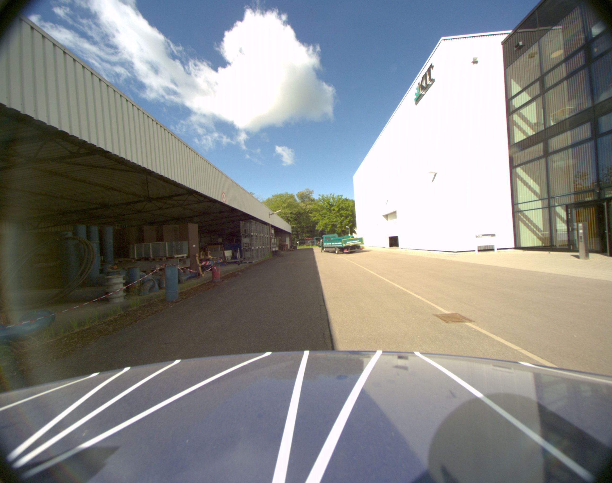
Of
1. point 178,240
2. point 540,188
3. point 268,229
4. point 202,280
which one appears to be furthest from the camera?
point 268,229

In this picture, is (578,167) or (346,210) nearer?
(578,167)

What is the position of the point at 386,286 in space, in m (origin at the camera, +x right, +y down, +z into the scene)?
(2.86, 1.56, 7.77)

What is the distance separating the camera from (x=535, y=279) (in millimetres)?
6867

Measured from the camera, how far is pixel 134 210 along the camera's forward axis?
16266mm

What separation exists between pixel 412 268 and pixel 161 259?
11777 millimetres

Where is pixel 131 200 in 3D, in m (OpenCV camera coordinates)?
(-11.32, -2.82, 13.86)

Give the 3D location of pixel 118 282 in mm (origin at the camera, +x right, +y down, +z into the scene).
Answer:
(-5415, 1116, 6164)

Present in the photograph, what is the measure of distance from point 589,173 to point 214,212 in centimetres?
2569

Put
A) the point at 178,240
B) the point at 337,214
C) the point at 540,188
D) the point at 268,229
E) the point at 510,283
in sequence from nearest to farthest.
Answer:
the point at 510,283 < the point at 178,240 < the point at 540,188 < the point at 268,229 < the point at 337,214

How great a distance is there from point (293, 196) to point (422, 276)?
2166 inches

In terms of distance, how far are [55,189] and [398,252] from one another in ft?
79.0

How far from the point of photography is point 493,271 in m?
8.64

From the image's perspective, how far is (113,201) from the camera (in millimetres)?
13606

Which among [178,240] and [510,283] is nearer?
[510,283]

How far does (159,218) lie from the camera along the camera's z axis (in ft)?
68.1

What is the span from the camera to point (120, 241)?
1109 cm

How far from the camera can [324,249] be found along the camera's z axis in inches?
1239

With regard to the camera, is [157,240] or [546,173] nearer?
[157,240]

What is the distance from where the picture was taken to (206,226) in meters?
29.3

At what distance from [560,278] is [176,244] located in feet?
49.6

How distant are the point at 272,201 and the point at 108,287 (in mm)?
63059

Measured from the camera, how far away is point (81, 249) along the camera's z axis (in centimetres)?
780
